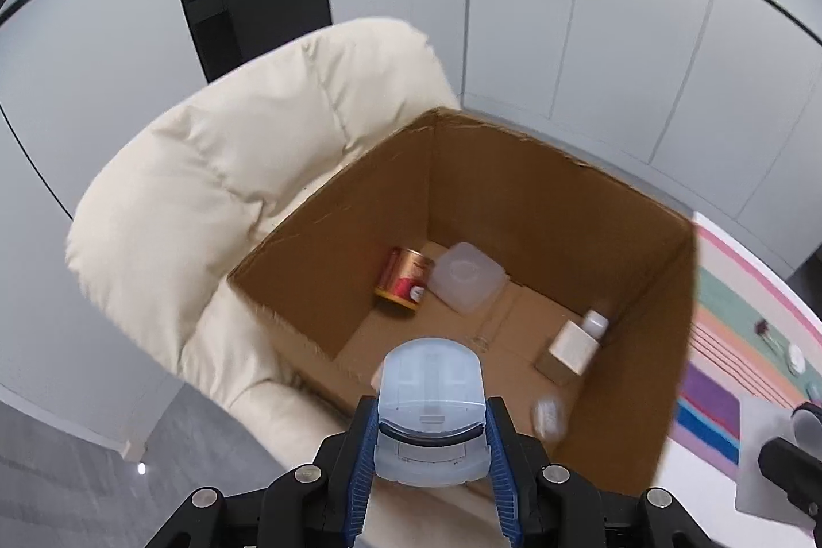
To bring the striped cloth @ 732,361 to the middle of the view, should the image content be dragged left or right?
left
Would tapping the striped cloth @ 732,361 from the left move it closer to the middle of the image?
no
